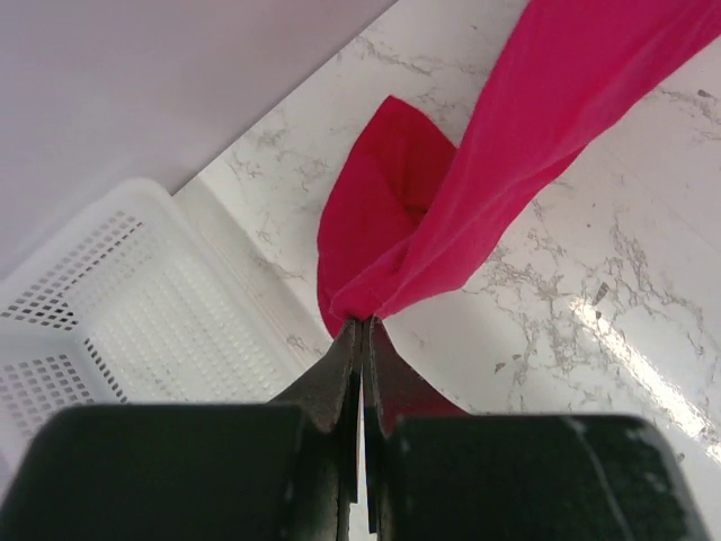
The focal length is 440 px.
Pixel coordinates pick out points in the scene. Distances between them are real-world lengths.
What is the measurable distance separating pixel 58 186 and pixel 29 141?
61mm

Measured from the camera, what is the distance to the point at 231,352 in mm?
492

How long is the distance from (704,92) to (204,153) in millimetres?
553

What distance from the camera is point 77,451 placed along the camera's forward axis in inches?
1.25

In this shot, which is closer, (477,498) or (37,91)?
(477,498)

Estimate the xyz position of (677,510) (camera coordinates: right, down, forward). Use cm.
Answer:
(2.1, 1.6, 2.9)

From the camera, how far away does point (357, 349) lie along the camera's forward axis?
0.370 feet

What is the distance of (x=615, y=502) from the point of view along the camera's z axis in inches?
1.17

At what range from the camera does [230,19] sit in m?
0.397

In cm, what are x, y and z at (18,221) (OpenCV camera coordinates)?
(-33.2, -4.8, 41.6)

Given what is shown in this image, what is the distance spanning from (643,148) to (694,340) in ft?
0.665

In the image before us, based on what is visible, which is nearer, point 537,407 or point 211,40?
point 211,40

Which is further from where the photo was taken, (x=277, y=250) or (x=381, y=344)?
(x=277, y=250)

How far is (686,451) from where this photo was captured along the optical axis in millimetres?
415

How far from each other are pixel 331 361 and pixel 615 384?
1.397 feet

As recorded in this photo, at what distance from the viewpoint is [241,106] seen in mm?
498

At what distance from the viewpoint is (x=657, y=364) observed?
16.91 inches

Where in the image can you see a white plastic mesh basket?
(124, 327)
